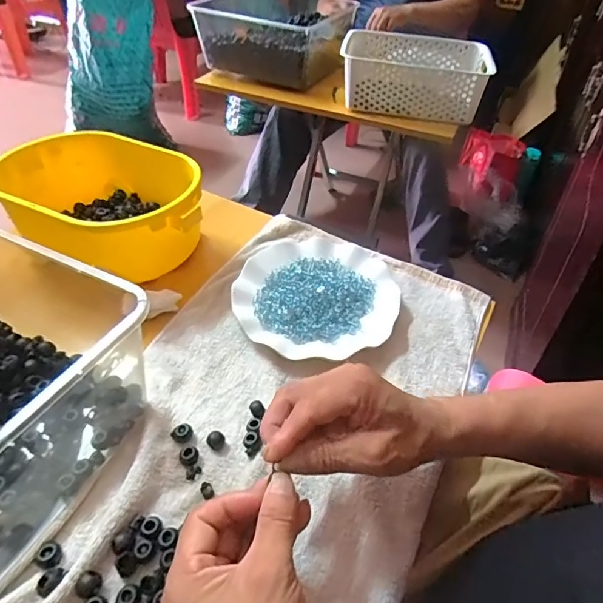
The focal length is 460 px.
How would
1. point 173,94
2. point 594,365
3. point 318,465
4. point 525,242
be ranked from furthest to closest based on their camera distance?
point 173,94, point 525,242, point 594,365, point 318,465

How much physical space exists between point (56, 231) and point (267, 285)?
0.221m

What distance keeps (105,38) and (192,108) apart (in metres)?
0.711

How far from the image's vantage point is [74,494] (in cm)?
38.1

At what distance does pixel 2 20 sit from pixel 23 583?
2673mm

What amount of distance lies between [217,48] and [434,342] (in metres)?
0.870

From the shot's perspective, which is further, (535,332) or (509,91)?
(509,91)

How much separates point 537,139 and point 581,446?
1387 mm

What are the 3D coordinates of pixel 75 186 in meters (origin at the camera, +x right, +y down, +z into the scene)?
(-0.295, -0.154, 0.629)

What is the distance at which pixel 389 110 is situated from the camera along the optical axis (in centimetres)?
92.8

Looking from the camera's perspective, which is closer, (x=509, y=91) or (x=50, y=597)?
(x=50, y=597)

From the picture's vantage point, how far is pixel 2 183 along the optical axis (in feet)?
1.832

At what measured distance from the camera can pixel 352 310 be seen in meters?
0.502

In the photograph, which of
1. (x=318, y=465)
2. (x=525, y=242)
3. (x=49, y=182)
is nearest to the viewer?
(x=318, y=465)

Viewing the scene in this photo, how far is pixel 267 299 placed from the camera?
1.684 ft

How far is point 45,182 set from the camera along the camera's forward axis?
61.4cm

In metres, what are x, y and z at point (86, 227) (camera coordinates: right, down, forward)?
(-0.210, -0.075, 0.473)

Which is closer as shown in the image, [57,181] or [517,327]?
[57,181]

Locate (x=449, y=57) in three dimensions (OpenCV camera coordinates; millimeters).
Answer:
(337, -555, 973)

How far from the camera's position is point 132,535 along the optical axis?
1.189ft

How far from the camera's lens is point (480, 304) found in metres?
0.536

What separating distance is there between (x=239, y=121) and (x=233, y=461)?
1.804m

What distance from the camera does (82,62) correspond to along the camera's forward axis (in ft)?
4.827
